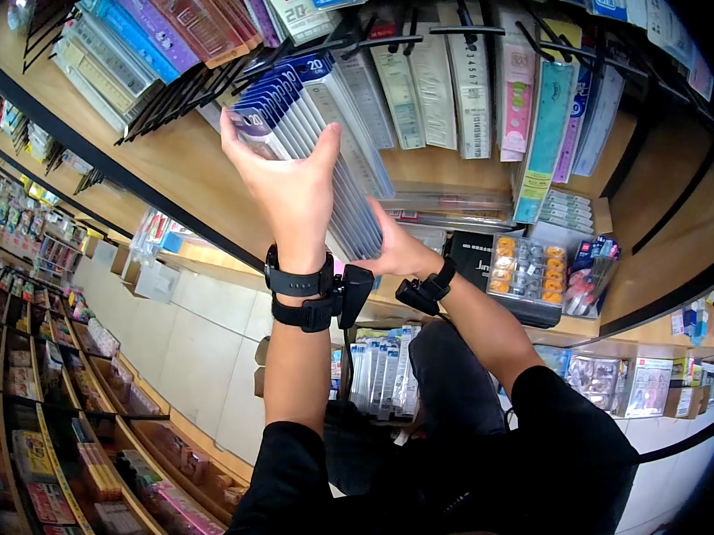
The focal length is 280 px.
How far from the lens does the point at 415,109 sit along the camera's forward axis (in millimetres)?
351

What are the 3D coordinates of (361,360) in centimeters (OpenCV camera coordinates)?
(1.8, 29.3, 84.0)

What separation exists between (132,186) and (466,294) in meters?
0.591

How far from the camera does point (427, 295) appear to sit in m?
0.400

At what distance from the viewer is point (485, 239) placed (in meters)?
0.577

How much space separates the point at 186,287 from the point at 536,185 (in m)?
1.749

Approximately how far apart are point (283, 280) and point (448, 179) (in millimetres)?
546

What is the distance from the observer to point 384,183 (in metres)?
0.389

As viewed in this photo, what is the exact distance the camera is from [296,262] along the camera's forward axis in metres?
0.226

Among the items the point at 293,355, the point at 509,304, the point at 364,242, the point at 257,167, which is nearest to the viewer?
the point at 257,167

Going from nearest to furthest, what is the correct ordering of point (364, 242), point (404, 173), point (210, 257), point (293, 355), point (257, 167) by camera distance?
1. point (257, 167)
2. point (293, 355)
3. point (364, 242)
4. point (404, 173)
5. point (210, 257)

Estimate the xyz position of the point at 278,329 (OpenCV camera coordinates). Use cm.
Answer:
(-8.0, 6.4, 27.2)

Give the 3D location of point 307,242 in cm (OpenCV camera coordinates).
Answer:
(-4.0, -2.1, 22.2)

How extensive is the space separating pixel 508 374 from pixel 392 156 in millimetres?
520

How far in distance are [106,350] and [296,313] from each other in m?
2.346

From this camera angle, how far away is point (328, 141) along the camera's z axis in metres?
0.213

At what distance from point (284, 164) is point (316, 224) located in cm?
5.5

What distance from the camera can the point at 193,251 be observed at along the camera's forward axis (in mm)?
934

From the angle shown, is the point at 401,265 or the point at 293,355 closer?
the point at 293,355

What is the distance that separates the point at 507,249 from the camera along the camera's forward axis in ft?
1.748

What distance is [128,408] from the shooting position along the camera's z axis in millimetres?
1039

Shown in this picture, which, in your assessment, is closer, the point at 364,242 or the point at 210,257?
the point at 364,242
